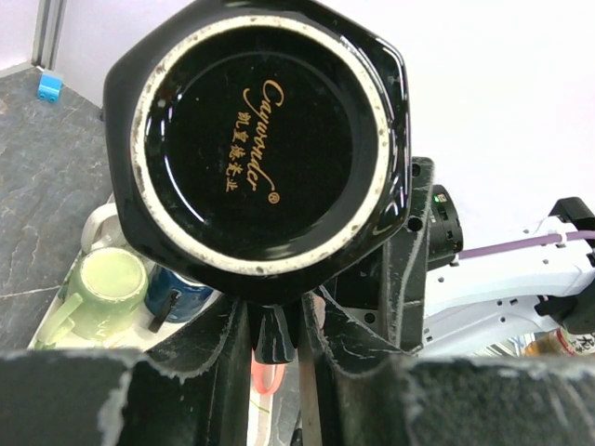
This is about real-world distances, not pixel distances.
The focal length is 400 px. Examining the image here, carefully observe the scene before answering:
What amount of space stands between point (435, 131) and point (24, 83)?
71.6cm

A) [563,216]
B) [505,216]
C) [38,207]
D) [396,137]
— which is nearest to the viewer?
[396,137]

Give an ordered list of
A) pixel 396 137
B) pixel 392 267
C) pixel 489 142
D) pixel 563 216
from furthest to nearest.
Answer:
pixel 489 142 → pixel 563 216 → pixel 392 267 → pixel 396 137

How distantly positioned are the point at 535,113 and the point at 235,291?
68.5cm

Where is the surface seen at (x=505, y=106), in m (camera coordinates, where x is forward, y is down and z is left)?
(0.630, -0.180, -0.319)

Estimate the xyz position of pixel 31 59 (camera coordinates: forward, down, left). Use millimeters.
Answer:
(742, -313, 511)

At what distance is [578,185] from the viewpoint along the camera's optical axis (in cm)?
67.4

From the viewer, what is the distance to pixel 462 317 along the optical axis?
1.516ft

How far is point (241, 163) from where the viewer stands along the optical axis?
0.080 m

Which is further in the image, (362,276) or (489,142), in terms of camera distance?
(489,142)

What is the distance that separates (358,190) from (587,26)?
2.181 feet

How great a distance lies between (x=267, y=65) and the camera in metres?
0.074

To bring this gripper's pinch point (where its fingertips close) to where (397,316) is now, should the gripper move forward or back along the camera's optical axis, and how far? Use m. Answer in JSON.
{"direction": "forward", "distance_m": 0.059}

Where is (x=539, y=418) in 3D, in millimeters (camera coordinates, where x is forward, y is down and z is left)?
(32, 15, -19)

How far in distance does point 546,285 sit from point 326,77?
1.243ft

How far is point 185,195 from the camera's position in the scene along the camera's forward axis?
79 millimetres

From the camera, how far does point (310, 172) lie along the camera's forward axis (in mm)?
81

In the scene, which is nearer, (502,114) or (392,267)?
(392,267)

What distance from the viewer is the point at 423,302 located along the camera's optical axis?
0.703ft

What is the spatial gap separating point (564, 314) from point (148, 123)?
456 mm

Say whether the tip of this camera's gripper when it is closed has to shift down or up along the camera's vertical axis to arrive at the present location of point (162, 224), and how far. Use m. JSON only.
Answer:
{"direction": "up", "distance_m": 0.019}

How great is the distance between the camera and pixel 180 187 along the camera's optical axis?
0.078m

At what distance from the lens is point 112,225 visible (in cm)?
52.2

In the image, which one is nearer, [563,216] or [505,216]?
[563,216]

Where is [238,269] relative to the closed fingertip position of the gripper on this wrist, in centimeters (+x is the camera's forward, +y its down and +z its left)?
(-7.3, -1.0, 0.3)

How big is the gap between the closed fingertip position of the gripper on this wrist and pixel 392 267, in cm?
8.2

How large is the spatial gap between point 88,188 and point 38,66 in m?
0.333
